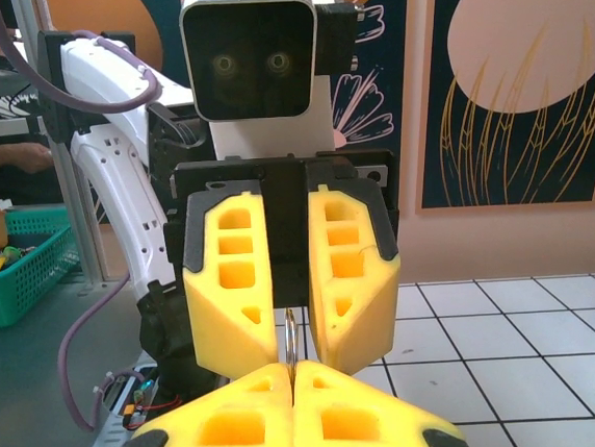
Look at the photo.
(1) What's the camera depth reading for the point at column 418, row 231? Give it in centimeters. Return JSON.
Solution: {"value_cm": 76.6}
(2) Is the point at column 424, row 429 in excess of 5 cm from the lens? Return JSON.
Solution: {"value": true}
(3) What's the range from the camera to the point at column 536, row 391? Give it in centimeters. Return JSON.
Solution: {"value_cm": 47.1}
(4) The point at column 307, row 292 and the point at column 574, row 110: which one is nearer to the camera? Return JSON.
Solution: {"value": "point at column 307, row 292"}
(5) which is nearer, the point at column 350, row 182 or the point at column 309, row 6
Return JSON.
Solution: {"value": "point at column 309, row 6"}
